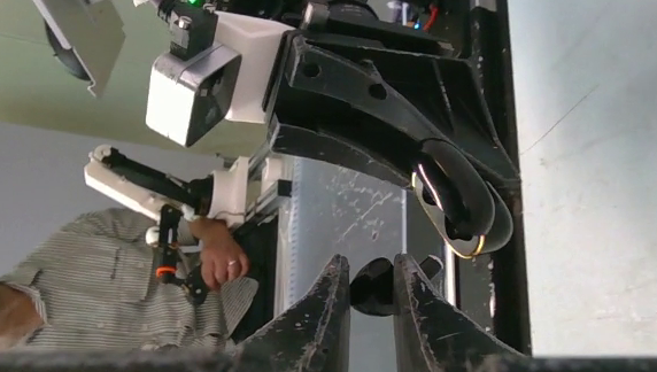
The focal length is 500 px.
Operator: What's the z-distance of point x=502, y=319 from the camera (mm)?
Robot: It's roughly 346 mm from the lens.
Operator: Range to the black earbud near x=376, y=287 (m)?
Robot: That's 0.140 m.
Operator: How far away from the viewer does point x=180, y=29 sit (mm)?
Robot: It's about 222 mm away.
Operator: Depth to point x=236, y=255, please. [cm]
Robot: It's 106.5 cm away.
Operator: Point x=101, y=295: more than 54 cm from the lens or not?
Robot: Yes.
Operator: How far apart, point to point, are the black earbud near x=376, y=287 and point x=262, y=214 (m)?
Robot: Roughly 0.865 m in a straight line.
